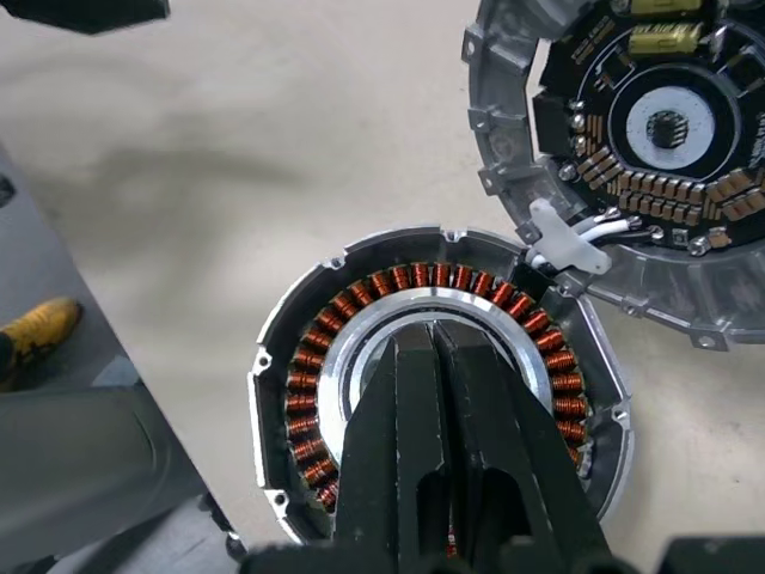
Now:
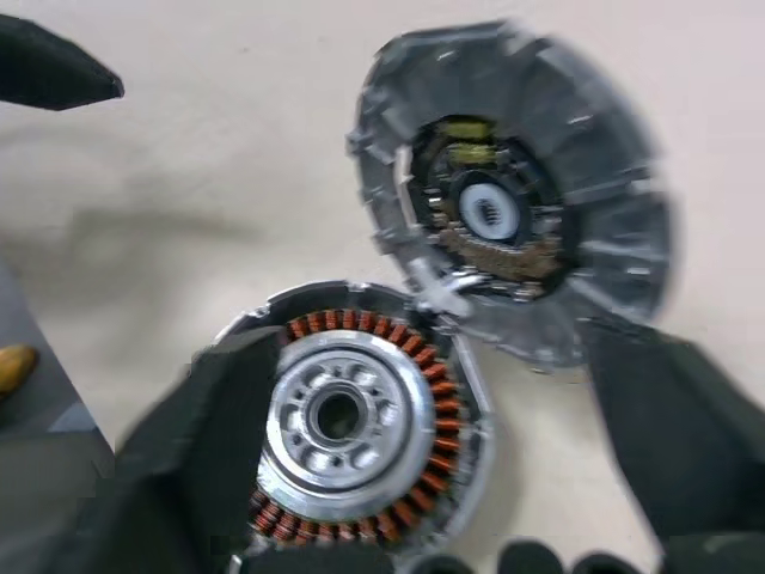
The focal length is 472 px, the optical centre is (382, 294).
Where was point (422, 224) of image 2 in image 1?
[551, 153]
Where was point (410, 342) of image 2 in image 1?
[520, 305]
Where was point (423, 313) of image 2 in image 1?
[539, 270]
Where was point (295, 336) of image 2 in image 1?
[379, 294]
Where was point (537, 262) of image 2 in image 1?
[740, 199]
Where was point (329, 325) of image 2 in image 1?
[419, 282]
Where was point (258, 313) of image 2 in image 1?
[334, 265]
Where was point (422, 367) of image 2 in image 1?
[534, 336]
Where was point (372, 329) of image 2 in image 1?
[472, 287]
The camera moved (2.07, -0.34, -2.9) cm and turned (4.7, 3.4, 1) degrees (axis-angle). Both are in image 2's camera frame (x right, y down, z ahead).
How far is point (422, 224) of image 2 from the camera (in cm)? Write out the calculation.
Match in image 1: (551, 153)
Lens distortion: small
Without the rotation = (551, 153) rotated by (-4.7, -3.4, -1) degrees = (515, 194)
Disparity in x = 515 - 422 = 93 px
Pixels from centre = 515 - 382 = 133 px
Depth = (focal length * move right - pixels from centre * move ahead) / disparity = (472 * 2.07 - 133 * (-2.9)) / 93 = (977.04 - (-385.7)) / 93 = 1362.74 / 93 = 14.7 cm
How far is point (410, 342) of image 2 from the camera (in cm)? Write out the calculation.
Match in image 1: (520, 305)
Lens distortion: small
Without the rotation = (520, 305) rotated by (-4.7, -3.4, -1) degrees = (491, 341)
Disparity in x = 491 - 410 = 81 px
Pixels from centre = 491 - 382 = 109 px
Depth = (focal length * move right - pixels from centre * move ahead) / disparity = (472 * 2.07 - 109 * (-2.9)) / 81 = (977.04 - (-316.1)) / 81 = 1293.14 / 81 = 16.0 cm
